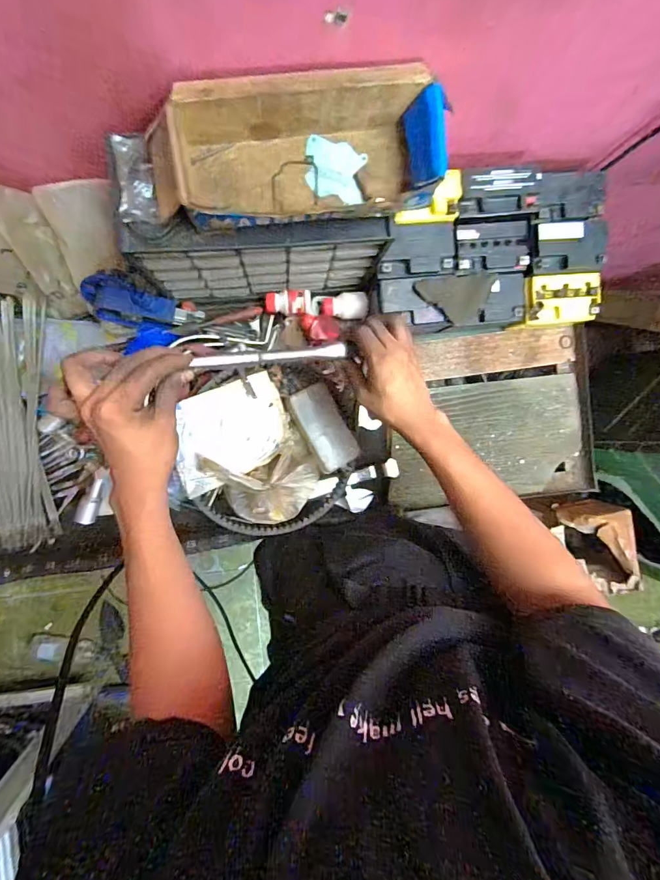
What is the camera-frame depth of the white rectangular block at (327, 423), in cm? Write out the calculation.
Opposite edges: (302, 389), (347, 469)
Actual size parallel to the image plane ≈ 13.9 cm
Apparent size = √((347 − 302)² + (469 − 389)²) = 92 px
Focal length ≈ 400 px
Depth = focal length × actual size ÷ apparent size = 400 × 13.9 ÷ 92 = 60.4 cm
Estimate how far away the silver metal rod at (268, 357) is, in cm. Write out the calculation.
Opposite edges: (189, 363), (348, 350)
Actual size parallel to the image plane ≈ 17.8 cm
Apparent size = √((348 − 189)² + (363 − 350)²) = 160 px
Depth = focal length × actual size ÷ apparent size = 400 × 17.8 ÷ 160 = 44.5 cm
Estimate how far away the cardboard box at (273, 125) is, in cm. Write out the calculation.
Opposite edges: (148, 154), (402, 134)
Actual size parallel to the image plane ≈ 25.7 cm
Apparent size = √((402 − 148)² + (154 − 134)²) = 255 px
Depth = focal length × actual size ÷ apparent size = 400 × 25.7 ÷ 255 = 40.3 cm
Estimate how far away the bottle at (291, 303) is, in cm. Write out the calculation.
Opposite edges: (264, 305), (312, 301)
Actual size parallel to the image plane ≈ 7.4 cm
Apparent size = √((312 − 264)² + (305 − 301)²) = 48 px
Depth = focal length × actual size ÷ apparent size = 400 × 7.4 ÷ 48 = 61.7 cm
